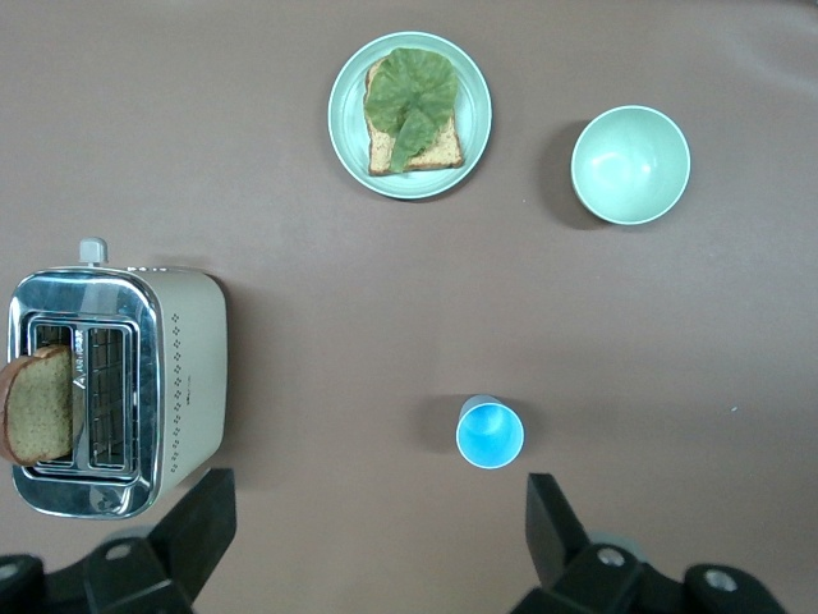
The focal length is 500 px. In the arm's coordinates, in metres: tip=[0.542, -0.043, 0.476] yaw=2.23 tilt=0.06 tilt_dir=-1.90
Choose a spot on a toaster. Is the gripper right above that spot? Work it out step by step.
Toaster: at (143, 329)
Going straight down, the gripper lands at: (419, 347)
Gap right in the image ~ -0.258 m
Gap up in the image ~ 0.041 m
Image right, in the arm's axes = (cos(yaw), sin(yaw)) = (cos(2.23), sin(2.23)) = (-0.612, 0.790)
Image up, in the arm's axes = (-sin(yaw), cos(yaw)) = (-0.790, -0.612)
Move = gap right * image right + gap up * image up = -0.258 * (-0.612, 0.790) + 0.041 * (-0.790, -0.612) = (0.126, -0.229) m
Goal = tip + move = (0.542, -0.043) + (0.126, -0.229) = (0.668, -0.272) m
Distance to move = sqrt(0.126**2 + (-0.229)**2) = 0.261 m
Lined up (within 0.02 m)? 0.261 >= 0.02, so no
